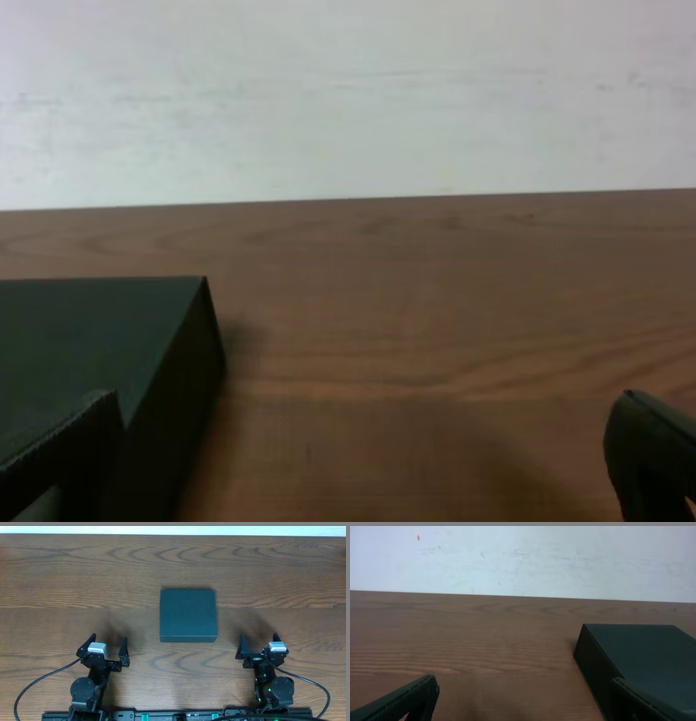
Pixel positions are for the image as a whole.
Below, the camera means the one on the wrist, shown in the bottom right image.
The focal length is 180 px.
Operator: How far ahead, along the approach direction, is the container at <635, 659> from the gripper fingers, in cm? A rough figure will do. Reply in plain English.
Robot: Roughly 14cm.
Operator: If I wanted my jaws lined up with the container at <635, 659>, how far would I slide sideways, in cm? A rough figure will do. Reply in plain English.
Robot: 16cm right, approximately.
